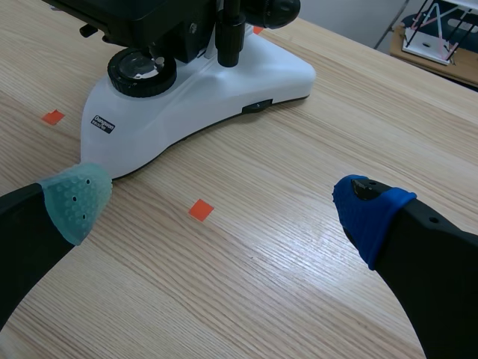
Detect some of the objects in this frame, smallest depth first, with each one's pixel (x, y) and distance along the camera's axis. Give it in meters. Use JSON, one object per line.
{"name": "orange tape square", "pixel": [201, 209], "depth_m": 0.301}
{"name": "white and black microscope", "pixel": [185, 67], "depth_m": 0.308}
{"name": "orange tape square", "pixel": [52, 118], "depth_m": 0.340}
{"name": "white metal stand", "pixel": [439, 50], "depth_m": 1.024}

